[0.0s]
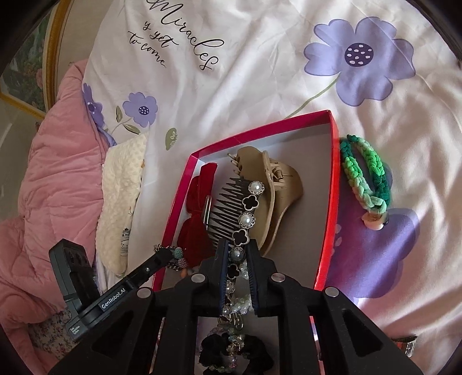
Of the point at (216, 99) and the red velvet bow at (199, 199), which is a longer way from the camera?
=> point at (216, 99)
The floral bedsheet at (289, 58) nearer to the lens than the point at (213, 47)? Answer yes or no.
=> yes
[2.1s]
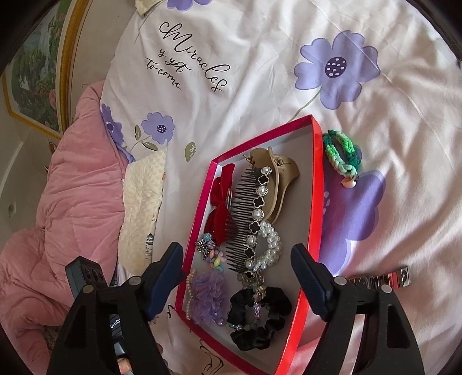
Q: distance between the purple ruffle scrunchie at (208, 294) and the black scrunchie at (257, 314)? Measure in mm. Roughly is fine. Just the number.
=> 74
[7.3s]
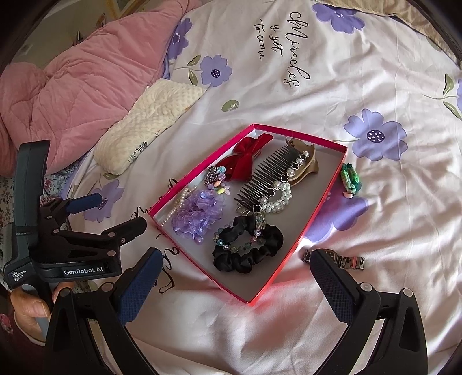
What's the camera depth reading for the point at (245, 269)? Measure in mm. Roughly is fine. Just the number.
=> 180
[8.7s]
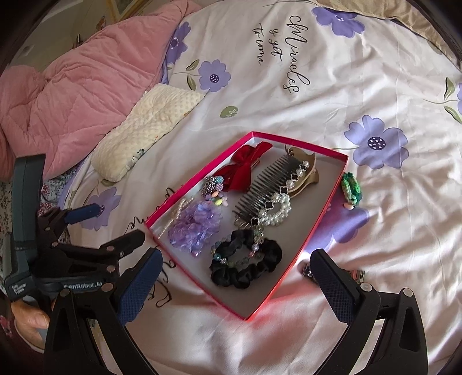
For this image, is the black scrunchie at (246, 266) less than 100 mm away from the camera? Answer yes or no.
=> no
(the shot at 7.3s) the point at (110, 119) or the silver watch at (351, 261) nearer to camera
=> silver watch at (351, 261)
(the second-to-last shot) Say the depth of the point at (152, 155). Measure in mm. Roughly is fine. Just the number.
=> 431
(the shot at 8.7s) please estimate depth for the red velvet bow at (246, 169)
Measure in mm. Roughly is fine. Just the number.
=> 291
